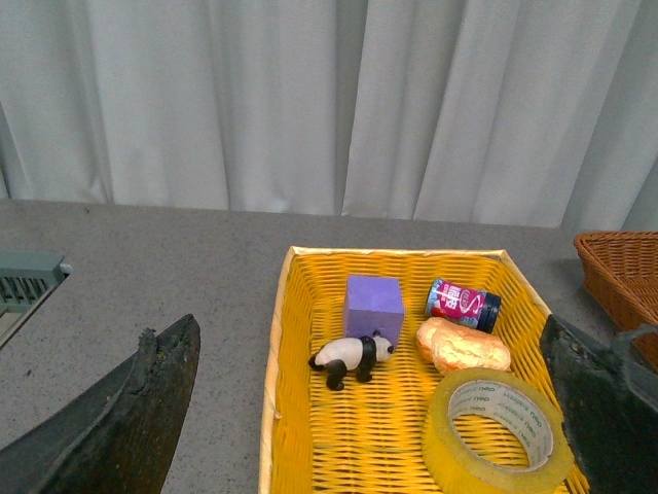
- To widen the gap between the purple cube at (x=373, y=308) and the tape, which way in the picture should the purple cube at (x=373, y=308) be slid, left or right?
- Left
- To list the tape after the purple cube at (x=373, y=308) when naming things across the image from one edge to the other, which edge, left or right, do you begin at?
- Left
